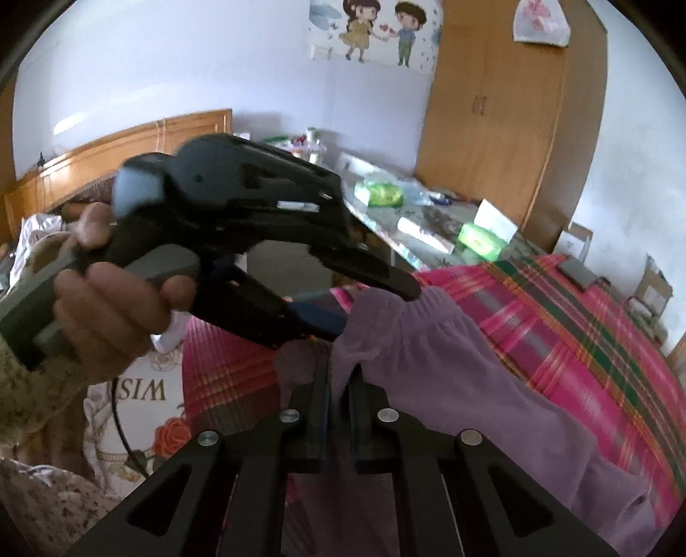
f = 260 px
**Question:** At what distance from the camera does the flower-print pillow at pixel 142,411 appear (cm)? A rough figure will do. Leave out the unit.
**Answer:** 38

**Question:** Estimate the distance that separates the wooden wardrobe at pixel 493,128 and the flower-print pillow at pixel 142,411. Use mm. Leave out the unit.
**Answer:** 1510

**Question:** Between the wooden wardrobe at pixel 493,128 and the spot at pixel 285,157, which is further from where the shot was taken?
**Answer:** wooden wardrobe at pixel 493,128

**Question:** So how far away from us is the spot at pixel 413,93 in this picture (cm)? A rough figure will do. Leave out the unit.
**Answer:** 113

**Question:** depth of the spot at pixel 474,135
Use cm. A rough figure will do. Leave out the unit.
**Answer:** 96

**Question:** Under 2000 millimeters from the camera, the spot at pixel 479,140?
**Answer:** yes

